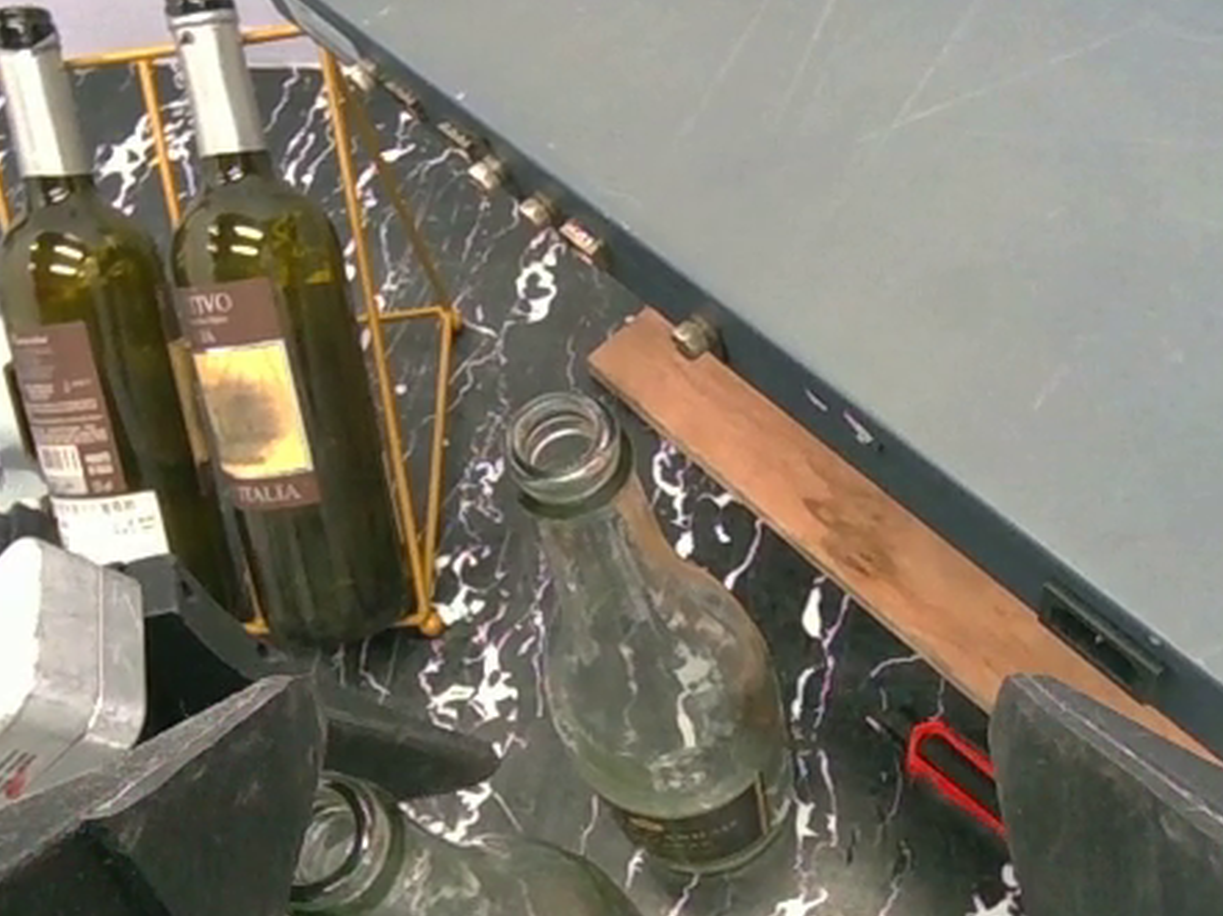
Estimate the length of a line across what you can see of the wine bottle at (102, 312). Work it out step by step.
True size ≈ 6.8 cm
Opposite edges: (9, 337), (165, 297)
Size in pixels = √((165 − 9)² + (337 − 297)²) = 161 px
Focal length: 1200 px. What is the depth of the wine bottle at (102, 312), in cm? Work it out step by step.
Depth = focal length × true size / size in pixels = 1200 × 6.8 / 161 = 50.7 cm
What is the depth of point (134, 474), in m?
0.546
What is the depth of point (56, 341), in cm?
52.3
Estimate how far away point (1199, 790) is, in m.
0.101
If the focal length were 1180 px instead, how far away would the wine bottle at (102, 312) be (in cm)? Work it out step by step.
Depth = focal length × true size / size in pixels = 1180 × 6.8 / 161 = 49.8 cm
